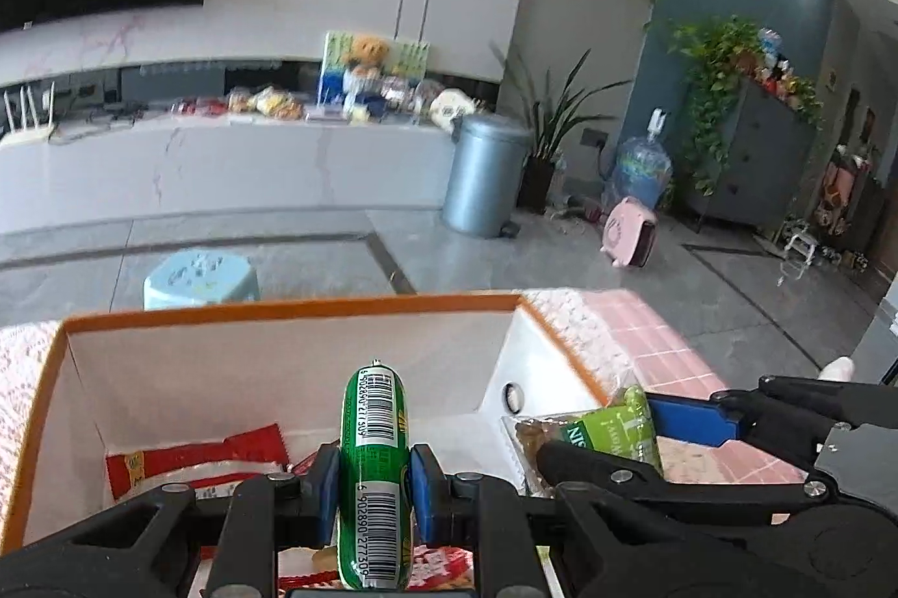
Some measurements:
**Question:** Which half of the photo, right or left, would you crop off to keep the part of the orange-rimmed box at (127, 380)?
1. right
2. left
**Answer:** 1.

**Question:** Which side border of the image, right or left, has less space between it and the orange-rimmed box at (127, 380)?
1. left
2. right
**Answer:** 1.

